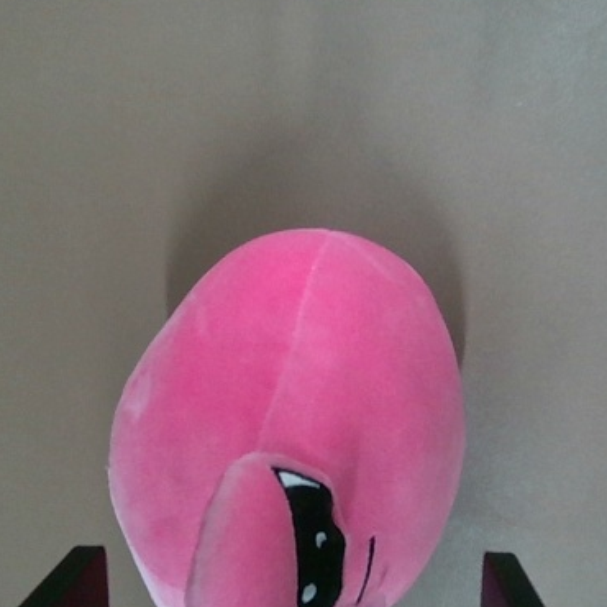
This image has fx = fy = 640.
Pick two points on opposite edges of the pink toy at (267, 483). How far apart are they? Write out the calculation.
Real size ≈ 12.0 cm
Edge pixels: (110, 483), (456, 483)
Apparent size = 456 - 110 = 346 px
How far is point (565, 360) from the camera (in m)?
0.269
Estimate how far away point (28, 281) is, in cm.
32.2
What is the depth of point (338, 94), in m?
0.258
